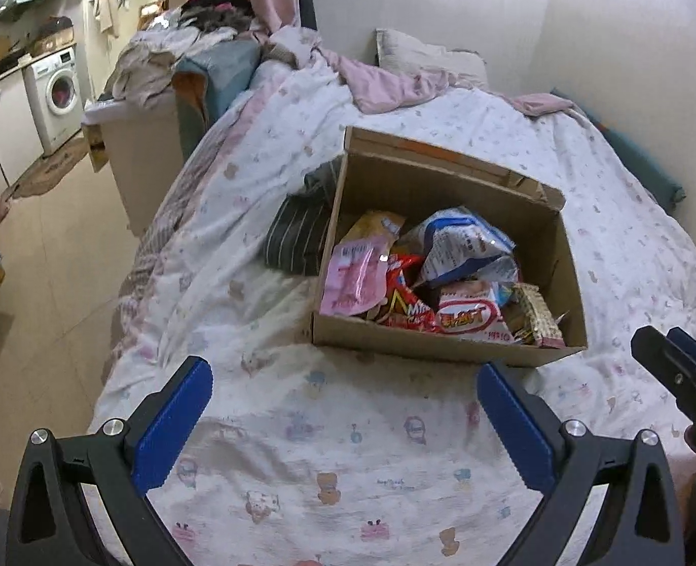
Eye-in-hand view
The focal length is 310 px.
depth of the open cardboard box at pixel (443, 347)
Answer: 26 cm
depth of the surface at (436, 170)
Answer: 31 cm
depth of the surface at (152, 135)
Answer: 61 cm
depth of the surface at (143, 77)
Answer: 52 cm
